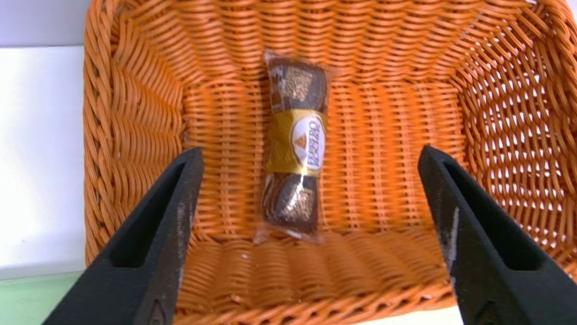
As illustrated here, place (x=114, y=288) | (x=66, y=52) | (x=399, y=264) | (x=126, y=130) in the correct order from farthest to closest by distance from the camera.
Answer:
(x=66, y=52) > (x=399, y=264) > (x=126, y=130) > (x=114, y=288)

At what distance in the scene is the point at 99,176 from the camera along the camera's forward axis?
0.172 metres

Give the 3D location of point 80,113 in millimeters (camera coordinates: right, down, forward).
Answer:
(-155, -37, 262)

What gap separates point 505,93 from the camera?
0.865 ft

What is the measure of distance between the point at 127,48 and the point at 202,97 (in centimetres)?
7.6

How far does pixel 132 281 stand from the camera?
0.225 ft

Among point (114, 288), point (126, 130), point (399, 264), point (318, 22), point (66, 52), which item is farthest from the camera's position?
point (66, 52)

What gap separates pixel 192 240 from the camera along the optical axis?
0.246 m

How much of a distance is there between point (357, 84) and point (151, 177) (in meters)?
0.174

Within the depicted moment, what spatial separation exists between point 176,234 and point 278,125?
0.515 ft

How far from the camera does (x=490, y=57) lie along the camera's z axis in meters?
0.269

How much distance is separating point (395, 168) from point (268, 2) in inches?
6.04

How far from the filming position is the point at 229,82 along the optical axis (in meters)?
0.271

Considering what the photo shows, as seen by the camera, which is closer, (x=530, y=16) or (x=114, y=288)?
(x=114, y=288)

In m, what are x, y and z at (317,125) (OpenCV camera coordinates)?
(0.019, -0.024, 0.236)

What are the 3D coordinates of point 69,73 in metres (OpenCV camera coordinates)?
(-0.166, -0.068, 0.265)

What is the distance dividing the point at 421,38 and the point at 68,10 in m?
0.242

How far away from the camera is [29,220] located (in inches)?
9.56

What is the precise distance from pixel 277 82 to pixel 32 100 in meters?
0.183

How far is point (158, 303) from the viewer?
0.075 meters

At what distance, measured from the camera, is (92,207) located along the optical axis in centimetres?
16.9

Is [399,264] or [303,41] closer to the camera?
[399,264]

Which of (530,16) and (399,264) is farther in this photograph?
(530,16)
